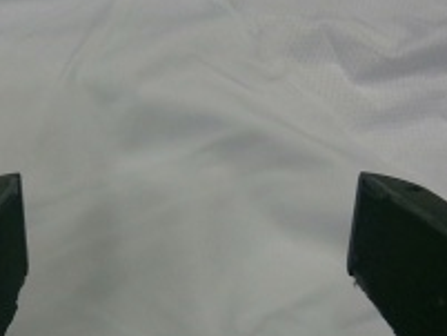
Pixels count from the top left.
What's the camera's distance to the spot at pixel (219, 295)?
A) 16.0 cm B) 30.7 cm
A) 16.0 cm
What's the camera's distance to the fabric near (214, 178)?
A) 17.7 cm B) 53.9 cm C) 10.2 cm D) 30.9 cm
A) 17.7 cm
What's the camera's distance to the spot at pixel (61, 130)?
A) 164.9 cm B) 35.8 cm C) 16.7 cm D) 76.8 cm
C) 16.7 cm
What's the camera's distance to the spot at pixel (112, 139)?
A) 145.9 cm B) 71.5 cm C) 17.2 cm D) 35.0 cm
C) 17.2 cm
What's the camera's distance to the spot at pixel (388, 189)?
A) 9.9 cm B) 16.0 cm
A) 9.9 cm
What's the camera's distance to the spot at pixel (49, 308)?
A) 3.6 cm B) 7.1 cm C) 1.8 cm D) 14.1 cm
D) 14.1 cm
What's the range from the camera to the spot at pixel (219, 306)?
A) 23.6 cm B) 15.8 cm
B) 15.8 cm
